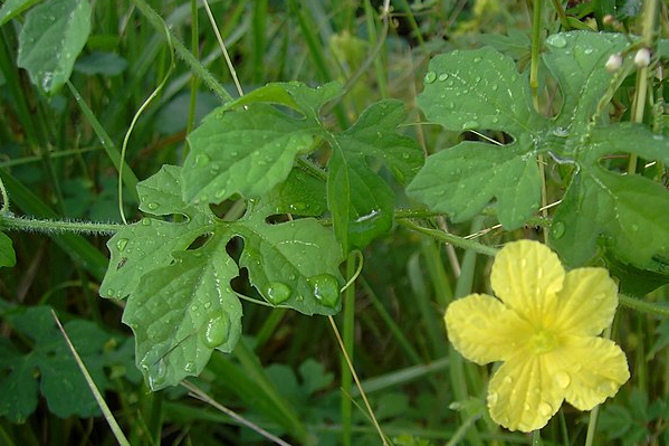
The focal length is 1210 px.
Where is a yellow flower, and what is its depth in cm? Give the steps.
Location: (541, 337)
Edges: (507, 245), (579, 408)
Size in pixels = sqrt((579 - 507)**2 + (408 - 245)**2) = 178 px
True size ~ 3.6 cm
Depth = focal length * true size / size in pixels = 1210 * 3.6 / 178 = 24.5 cm
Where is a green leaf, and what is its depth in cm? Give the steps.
Location: (206, 273)
Edges: (103, 295), (337, 248)
Size in pixels = sqrt((337 - 103)**2 + (295 - 248)**2) = 239 px
True size ~ 5.3 cm
Depth = focal length * true size / size in pixels = 1210 * 5.3 / 239 = 26.8 cm
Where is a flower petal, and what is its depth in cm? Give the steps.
Location: (528, 280)
Edges: (514, 242), (546, 325)
Size in pixels = sqrt((546 - 514)**2 + (325 - 242)**2) = 89 px
True size ~ 1.8 cm
Depth = focal length * true size / size in pixels = 1210 * 1.8 / 89 = 24.5 cm
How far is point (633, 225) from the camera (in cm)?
24.4
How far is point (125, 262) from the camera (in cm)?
27.8
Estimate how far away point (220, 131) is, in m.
0.252
